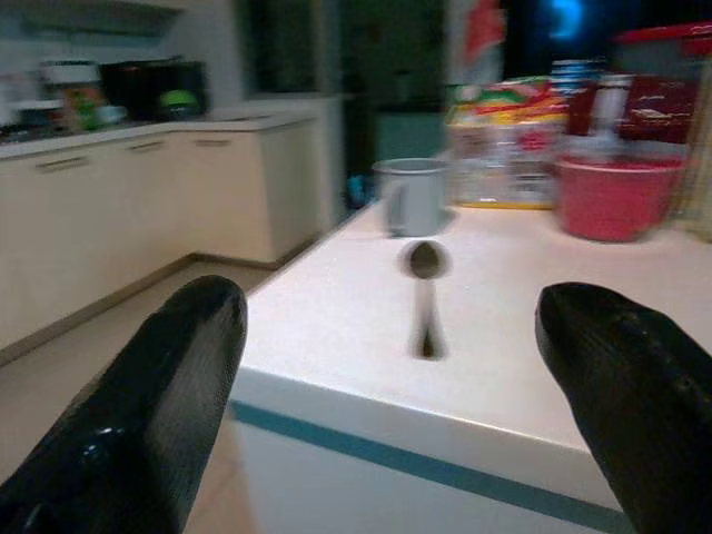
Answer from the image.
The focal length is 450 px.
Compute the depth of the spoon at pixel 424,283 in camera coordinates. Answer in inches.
16.0 in
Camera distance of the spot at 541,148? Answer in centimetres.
55.9 cm
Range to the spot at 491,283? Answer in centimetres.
40.0 cm
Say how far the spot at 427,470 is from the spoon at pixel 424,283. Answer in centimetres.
17.2 cm
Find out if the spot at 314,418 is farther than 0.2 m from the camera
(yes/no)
yes
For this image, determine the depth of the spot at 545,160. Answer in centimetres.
56.3 cm
